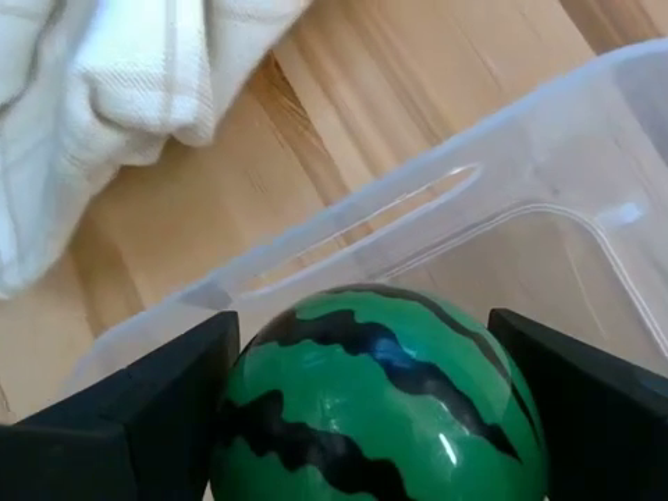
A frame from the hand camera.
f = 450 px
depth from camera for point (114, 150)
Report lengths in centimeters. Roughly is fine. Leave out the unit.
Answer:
12
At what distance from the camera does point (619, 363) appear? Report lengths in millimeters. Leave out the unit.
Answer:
76
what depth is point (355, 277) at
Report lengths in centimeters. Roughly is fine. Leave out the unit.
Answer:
16
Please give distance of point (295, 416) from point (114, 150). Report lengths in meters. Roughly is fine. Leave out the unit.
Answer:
0.09
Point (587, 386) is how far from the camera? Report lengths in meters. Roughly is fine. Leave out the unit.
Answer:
0.07
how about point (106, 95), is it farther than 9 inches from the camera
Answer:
No
